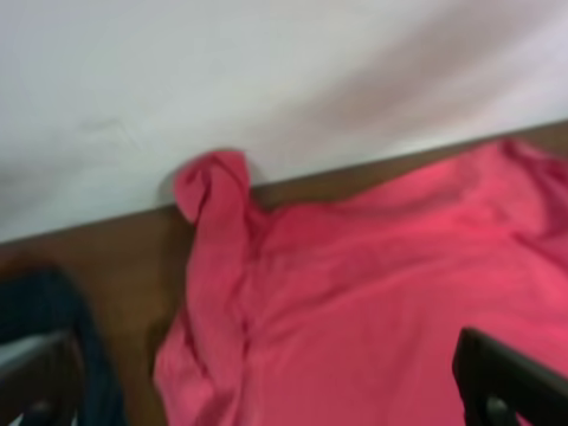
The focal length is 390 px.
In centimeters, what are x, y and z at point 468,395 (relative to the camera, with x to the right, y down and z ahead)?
(4.3, 4.3, 9.1)

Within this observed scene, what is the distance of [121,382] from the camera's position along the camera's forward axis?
0.405 m

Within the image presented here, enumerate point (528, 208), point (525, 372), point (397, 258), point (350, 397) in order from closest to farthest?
1. point (525, 372)
2. point (350, 397)
3. point (397, 258)
4. point (528, 208)

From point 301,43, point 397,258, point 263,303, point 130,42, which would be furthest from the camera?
point 397,258

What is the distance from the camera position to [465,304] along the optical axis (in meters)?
0.462

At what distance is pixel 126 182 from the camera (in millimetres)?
440

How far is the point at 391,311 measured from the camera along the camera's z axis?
45.4cm

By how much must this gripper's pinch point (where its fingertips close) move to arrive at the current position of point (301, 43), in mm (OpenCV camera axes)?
(19, -184, 243)

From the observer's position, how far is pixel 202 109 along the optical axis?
37.5cm

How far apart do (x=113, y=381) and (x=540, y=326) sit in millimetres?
479

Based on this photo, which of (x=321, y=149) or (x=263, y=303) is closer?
(x=263, y=303)

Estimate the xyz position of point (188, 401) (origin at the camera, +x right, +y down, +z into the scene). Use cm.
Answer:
(-10.1, 19.9, 39.9)

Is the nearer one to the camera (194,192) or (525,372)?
(525,372)

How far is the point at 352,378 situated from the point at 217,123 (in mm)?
308

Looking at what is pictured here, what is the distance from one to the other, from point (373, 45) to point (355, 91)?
5.8 centimetres

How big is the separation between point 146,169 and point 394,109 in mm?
299

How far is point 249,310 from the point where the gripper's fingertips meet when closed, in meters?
0.363

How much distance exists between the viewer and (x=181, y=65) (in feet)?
1.065

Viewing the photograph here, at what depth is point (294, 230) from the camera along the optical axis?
49.7 cm

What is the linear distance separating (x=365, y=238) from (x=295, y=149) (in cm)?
14.4

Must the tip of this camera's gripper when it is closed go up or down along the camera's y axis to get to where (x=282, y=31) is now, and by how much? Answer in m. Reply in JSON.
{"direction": "up", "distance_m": 0.187}

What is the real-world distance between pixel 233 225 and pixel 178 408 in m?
0.210

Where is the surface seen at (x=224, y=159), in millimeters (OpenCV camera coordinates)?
(-69, -62, 439)

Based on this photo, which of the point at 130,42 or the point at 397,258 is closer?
the point at 130,42

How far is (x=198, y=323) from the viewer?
1.435ft

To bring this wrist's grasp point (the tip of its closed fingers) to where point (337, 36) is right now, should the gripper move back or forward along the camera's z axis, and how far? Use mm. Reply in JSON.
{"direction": "forward", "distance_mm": 248}

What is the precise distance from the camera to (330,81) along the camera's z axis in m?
0.390
